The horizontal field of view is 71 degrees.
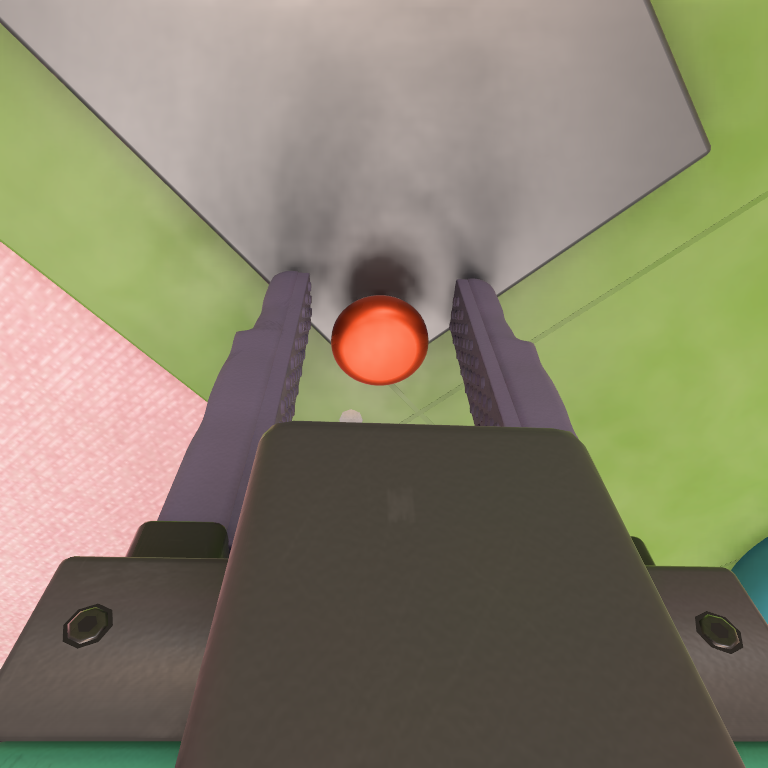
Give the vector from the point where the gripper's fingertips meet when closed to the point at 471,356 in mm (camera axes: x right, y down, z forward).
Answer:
(22, 19, -32)

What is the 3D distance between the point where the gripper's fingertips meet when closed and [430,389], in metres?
0.05

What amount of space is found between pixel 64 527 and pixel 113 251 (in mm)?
154

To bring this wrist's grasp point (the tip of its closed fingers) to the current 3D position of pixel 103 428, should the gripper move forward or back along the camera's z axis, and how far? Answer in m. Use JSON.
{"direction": "forward", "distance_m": 0.054}

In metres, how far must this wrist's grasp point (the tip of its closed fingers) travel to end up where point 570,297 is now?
0.07

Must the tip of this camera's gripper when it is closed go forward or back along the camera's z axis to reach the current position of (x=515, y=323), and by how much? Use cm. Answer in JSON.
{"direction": "forward", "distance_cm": 2.2}

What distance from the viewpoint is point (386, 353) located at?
0.15 m

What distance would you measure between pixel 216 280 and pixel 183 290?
0.039 feet

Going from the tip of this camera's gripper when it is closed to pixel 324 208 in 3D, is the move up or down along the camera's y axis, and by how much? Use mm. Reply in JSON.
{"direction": "up", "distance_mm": 23}

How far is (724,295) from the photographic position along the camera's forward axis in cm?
18.5

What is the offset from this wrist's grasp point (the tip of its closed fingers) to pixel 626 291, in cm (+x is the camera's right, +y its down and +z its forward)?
(8.3, -0.6, 1.6)

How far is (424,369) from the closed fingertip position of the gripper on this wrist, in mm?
42

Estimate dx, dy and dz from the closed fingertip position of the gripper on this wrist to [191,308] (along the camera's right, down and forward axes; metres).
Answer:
(-0.064, 0.000, 0.016)

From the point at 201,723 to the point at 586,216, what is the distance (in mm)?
156

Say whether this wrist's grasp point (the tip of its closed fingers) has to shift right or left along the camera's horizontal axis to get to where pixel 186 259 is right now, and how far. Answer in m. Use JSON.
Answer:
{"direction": "left", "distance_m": 0.062}

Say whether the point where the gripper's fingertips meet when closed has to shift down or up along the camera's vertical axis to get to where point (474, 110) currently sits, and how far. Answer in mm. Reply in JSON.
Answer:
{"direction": "up", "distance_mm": 43}

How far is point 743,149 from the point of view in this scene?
15.7cm

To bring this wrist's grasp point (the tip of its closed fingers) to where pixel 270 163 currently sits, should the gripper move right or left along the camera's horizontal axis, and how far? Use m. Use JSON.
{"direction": "left", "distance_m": 0.029}

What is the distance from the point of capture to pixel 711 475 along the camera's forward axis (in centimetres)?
23.6

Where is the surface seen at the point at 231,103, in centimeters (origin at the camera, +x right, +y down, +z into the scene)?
(-3.8, -7.0, 13.4)
